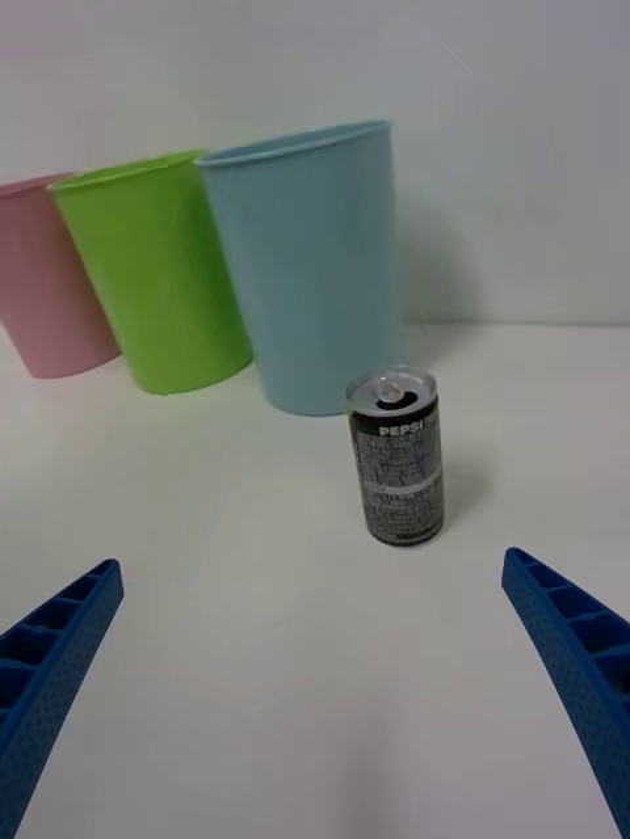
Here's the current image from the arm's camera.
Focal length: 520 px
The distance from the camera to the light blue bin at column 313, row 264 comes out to 16 in.
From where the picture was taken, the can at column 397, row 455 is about 11 in away.
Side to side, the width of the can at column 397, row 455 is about 2 in.
